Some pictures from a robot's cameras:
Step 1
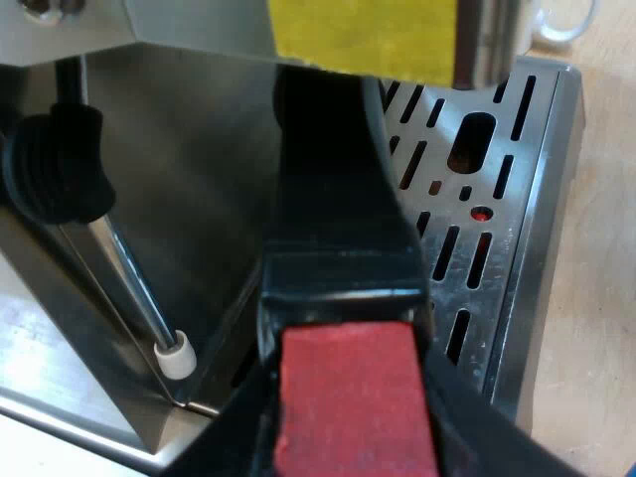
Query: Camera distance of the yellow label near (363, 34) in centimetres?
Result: 8.0
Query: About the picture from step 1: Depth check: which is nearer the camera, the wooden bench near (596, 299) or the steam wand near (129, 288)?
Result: steam wand
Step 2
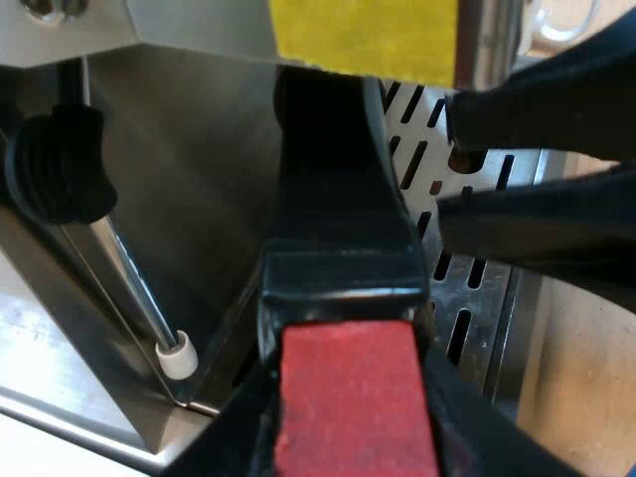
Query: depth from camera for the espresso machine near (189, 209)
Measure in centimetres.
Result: 21.1
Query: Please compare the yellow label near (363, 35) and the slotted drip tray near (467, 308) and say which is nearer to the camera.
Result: yellow label
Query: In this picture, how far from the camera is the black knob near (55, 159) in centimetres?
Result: 14.3
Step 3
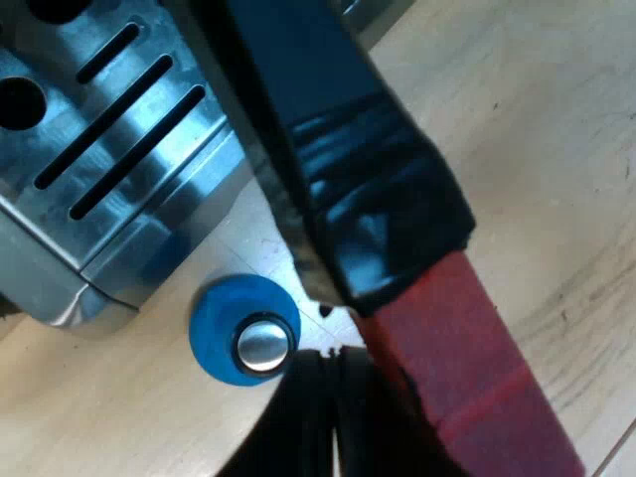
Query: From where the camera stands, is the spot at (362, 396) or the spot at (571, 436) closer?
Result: spot at (362, 396)
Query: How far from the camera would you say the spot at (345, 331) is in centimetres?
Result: 28.6
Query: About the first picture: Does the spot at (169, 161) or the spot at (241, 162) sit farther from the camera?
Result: spot at (241, 162)
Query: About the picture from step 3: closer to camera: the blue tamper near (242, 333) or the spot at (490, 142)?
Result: blue tamper near (242, 333)
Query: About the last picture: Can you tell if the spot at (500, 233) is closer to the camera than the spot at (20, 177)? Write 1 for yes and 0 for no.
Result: 0
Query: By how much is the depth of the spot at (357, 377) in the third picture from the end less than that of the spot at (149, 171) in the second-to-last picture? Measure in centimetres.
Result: 10.0
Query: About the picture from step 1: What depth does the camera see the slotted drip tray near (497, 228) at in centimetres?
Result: 28.8
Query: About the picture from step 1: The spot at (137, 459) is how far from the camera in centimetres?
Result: 22.7
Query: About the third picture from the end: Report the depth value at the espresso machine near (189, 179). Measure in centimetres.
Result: 20.7
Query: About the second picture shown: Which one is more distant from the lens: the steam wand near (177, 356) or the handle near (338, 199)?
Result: steam wand
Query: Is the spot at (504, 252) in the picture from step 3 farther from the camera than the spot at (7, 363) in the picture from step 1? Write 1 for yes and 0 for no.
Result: 1
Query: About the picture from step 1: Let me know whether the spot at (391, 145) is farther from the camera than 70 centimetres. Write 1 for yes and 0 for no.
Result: 0
